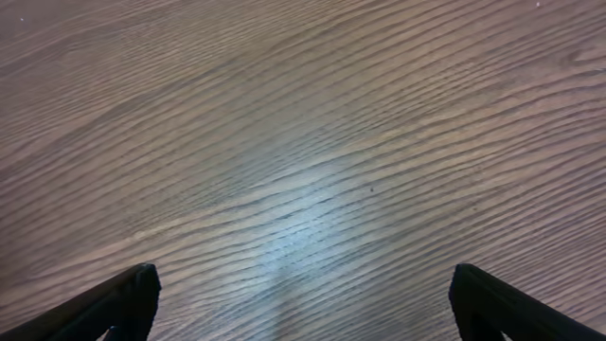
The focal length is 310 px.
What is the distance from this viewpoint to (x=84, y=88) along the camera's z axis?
282 mm

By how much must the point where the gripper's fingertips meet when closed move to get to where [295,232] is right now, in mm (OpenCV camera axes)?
(-3, 10, 125)

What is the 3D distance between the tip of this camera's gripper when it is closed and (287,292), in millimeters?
123

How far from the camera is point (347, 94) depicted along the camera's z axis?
250 mm

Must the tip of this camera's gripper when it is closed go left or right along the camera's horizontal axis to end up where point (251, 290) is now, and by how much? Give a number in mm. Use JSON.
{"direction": "left", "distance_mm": 33}

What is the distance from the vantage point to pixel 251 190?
0.765 feet

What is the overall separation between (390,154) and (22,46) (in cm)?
37.4

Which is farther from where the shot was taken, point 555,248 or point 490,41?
point 490,41

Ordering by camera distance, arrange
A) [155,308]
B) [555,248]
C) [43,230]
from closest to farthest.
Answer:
[155,308] → [555,248] → [43,230]

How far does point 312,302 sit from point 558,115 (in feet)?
0.739

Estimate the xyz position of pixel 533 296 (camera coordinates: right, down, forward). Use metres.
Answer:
(0.146, 0.079, 0.191)

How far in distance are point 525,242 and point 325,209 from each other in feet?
0.441

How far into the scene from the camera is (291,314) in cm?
20.3

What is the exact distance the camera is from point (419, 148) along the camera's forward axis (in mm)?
230

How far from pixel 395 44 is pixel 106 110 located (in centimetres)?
25.9

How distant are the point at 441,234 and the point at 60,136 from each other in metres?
0.321

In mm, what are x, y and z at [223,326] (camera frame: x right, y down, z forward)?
(-51, 105, 205)

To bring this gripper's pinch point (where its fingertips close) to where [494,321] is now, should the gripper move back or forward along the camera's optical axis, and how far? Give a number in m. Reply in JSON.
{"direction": "back", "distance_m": 0.021}

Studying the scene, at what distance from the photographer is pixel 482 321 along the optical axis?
0.079m

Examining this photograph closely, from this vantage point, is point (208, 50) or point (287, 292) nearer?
point (287, 292)

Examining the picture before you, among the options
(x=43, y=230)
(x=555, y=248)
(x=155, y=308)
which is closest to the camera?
(x=155, y=308)

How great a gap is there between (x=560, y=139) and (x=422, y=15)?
147 millimetres

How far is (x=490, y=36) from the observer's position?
0.253 metres

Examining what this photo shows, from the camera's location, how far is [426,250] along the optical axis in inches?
8.13

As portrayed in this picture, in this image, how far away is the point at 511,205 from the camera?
0.688ft

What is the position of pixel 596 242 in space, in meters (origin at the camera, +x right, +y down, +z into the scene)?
(0.191, 0.048, 0.197)
